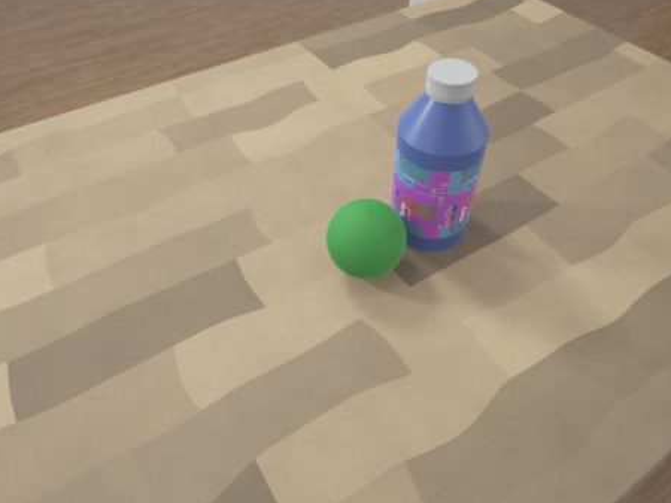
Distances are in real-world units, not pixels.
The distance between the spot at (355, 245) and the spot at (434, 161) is 0.074 m.
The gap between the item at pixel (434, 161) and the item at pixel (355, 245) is 0.007 m.
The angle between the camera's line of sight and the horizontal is 50°.
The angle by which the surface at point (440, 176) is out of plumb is 0°.
